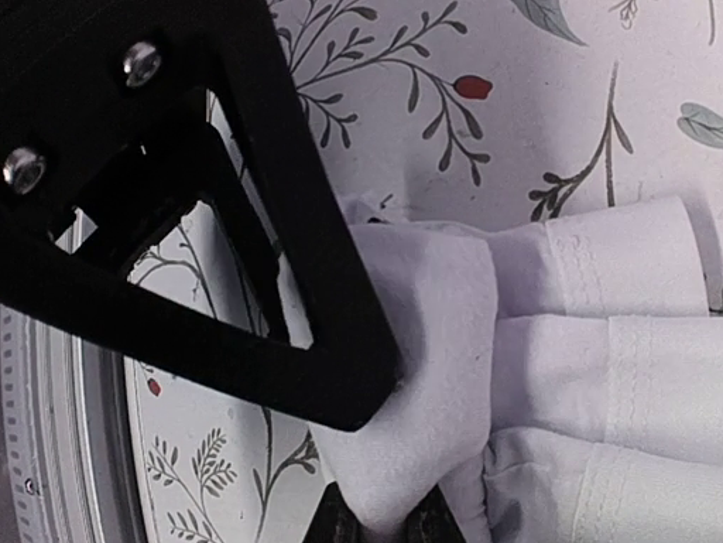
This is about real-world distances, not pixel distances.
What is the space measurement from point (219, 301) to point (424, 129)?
8.8cm

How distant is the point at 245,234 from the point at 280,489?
3.10 inches

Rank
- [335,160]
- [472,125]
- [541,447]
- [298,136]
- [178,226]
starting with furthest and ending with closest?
[178,226]
[335,160]
[472,125]
[541,447]
[298,136]

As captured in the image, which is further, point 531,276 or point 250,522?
point 250,522

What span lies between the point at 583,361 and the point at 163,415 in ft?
0.491

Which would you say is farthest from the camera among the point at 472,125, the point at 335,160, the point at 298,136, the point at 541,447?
the point at 335,160

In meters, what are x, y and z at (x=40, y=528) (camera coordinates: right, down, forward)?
(-0.195, 0.156, 0.219)

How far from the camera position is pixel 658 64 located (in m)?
0.098

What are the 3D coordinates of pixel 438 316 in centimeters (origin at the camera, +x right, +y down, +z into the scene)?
(1.4, 0.8, 8.5)

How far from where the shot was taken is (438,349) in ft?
0.276

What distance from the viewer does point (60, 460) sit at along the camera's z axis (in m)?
0.209

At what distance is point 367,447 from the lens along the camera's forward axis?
0.080m

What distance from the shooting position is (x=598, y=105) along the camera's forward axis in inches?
4.17

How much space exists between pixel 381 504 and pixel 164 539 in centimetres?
13.7

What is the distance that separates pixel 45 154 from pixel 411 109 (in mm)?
102

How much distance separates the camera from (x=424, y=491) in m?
0.080

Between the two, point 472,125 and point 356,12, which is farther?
point 356,12

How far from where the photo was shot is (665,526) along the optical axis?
0.232ft

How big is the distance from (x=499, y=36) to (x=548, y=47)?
0.015 meters

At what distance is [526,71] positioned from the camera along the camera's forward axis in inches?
4.58

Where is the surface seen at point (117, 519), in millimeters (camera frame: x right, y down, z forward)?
(-119, 122, 194)

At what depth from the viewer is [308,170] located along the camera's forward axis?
6.9 cm
